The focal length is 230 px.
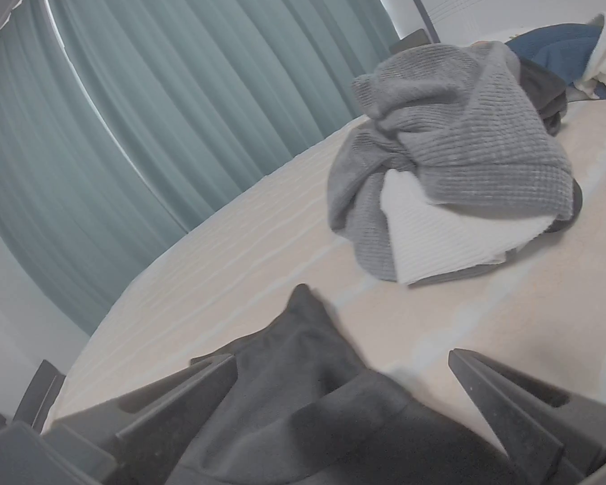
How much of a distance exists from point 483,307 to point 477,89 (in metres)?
0.119

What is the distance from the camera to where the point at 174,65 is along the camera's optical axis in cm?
98.9

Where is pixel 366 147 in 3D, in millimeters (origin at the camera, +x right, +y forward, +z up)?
(56, 197, 87)

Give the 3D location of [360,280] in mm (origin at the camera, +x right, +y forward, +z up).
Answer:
(43, 171, -29)

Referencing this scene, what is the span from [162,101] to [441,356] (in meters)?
1.524

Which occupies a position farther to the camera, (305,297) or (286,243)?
(286,243)

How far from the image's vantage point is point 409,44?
914 millimetres

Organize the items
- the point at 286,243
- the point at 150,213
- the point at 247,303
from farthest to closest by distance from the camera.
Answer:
the point at 150,213 > the point at 286,243 > the point at 247,303

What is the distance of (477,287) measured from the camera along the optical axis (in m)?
0.108

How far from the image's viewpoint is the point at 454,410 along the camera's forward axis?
0.073 m

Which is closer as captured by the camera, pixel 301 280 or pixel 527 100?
pixel 527 100

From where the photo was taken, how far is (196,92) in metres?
1.071

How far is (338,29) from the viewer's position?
1002 mm

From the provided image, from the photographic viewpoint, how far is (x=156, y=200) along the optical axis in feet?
4.265

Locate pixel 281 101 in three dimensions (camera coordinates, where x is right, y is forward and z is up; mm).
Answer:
(-134, 1143, 750)

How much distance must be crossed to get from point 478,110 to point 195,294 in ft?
1.355

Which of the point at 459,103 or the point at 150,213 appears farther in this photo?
the point at 150,213

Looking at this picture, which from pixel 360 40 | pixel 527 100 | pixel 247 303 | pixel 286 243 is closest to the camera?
pixel 527 100

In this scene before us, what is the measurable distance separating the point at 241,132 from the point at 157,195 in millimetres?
627

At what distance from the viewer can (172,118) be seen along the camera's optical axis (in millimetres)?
1115

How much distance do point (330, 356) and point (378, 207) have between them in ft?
0.359

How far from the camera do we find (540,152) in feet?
0.216

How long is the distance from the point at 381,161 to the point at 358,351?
147 mm
